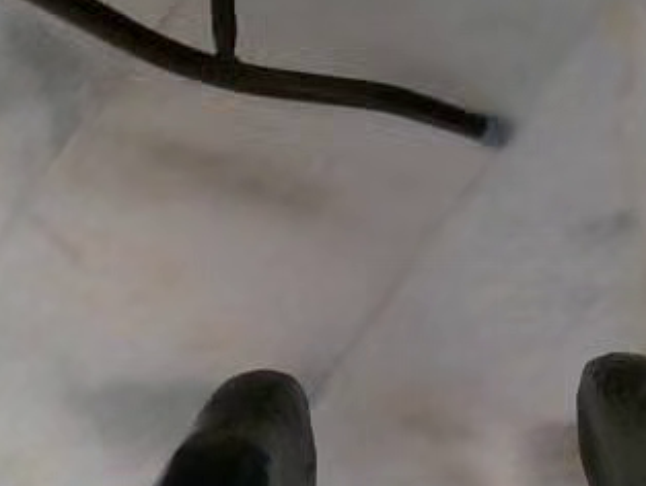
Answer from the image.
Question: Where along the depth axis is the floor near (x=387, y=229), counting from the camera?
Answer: 69.8cm

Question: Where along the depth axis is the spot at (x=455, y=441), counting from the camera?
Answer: 64.0cm

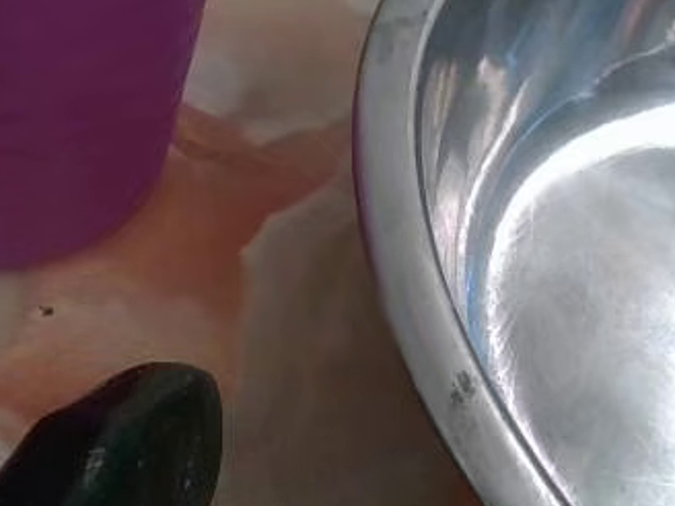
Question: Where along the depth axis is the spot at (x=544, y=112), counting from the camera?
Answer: 15.7cm

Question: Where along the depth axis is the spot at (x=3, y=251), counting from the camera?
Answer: 13.4cm

